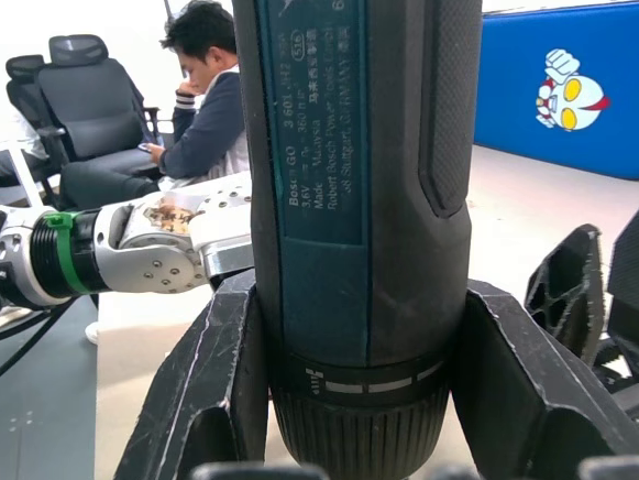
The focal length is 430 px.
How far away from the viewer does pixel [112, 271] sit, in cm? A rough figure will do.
Looks like 26 cm.
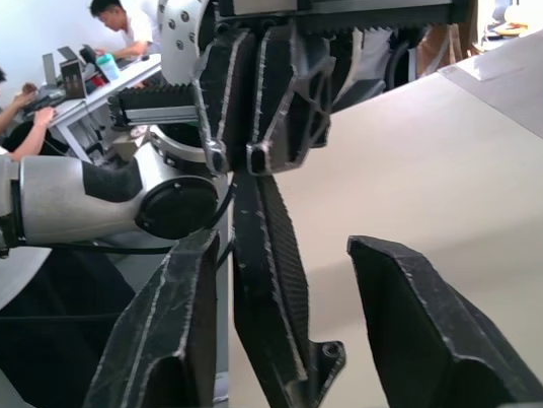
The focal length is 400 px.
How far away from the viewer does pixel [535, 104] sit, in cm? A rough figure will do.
Looks like 51 cm.
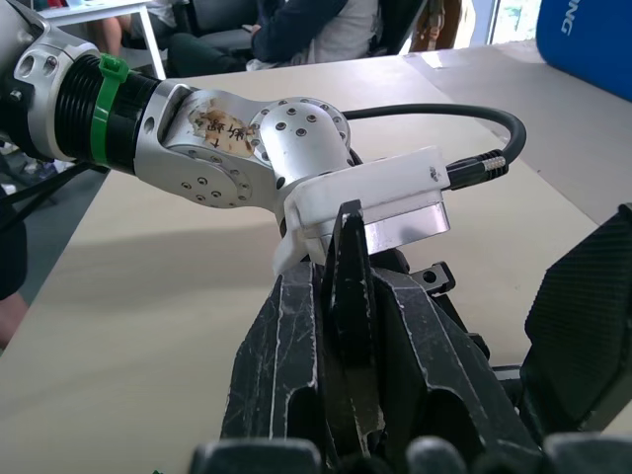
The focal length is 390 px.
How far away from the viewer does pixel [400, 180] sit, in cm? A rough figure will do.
Looks like 12 cm.
